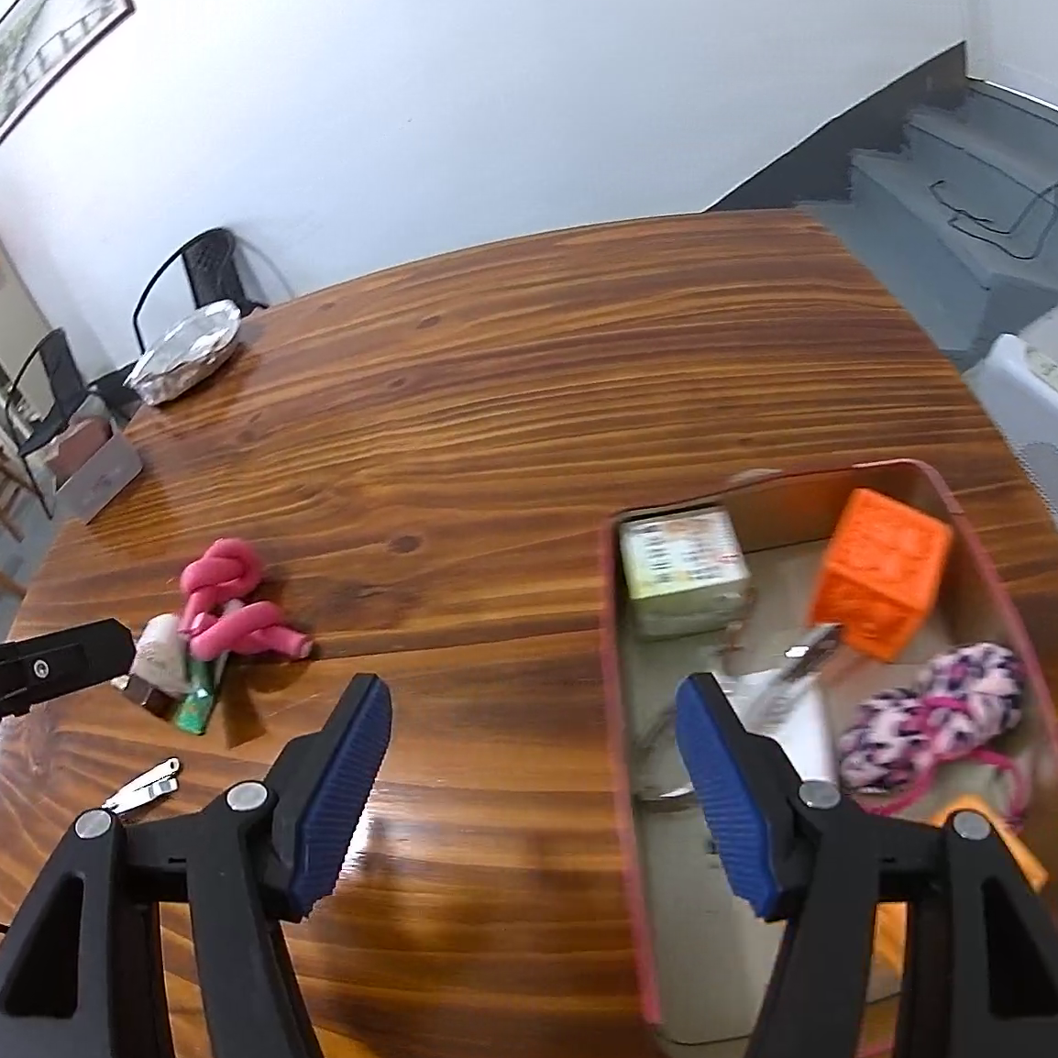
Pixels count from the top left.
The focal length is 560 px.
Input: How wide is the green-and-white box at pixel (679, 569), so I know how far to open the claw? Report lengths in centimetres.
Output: around 5.5 cm
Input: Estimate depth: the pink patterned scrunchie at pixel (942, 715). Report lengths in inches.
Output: around 6.8 in
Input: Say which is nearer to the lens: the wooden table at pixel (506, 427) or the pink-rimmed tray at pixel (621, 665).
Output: the pink-rimmed tray
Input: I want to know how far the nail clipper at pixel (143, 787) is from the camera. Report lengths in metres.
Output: around 0.272 m
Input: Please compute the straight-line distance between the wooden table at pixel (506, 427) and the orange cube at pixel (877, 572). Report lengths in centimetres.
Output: around 28.2 cm
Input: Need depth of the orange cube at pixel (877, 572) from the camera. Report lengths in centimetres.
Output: around 21.2 cm
